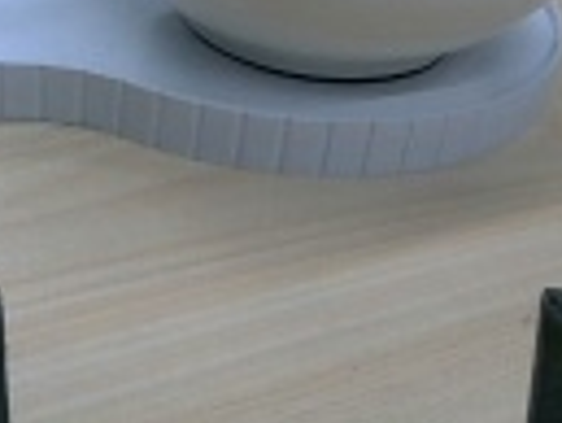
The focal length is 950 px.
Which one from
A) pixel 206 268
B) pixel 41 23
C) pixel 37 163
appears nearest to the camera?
pixel 206 268

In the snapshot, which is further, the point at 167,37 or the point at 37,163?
the point at 167,37

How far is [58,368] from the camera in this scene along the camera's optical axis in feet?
0.533

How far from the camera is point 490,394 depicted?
0.175m

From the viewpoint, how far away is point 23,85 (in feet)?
0.738

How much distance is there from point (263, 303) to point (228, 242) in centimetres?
2.1

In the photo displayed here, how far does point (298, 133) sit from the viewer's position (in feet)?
0.728

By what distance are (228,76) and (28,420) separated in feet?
0.352

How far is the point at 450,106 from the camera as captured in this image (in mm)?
235

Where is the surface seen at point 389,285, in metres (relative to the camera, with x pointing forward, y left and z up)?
(0.196, -0.022, -0.015)

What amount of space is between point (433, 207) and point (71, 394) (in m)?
0.101

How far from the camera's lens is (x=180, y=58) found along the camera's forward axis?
23.5 centimetres

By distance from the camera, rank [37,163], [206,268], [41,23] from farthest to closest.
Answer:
[41,23], [37,163], [206,268]

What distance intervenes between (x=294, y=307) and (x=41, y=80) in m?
0.087

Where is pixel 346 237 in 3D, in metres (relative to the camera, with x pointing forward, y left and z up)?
(0.208, -0.014, -0.006)

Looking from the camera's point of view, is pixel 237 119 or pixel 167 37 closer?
pixel 237 119

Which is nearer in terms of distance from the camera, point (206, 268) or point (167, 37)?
point (206, 268)

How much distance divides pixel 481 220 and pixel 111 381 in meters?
0.100

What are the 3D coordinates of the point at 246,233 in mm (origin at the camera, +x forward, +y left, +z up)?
(204, 8, -5)

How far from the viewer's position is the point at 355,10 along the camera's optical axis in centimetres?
20.7

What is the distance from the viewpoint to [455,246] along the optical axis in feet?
0.694

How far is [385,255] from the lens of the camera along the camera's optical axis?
206 millimetres

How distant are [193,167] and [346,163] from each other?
0.036m
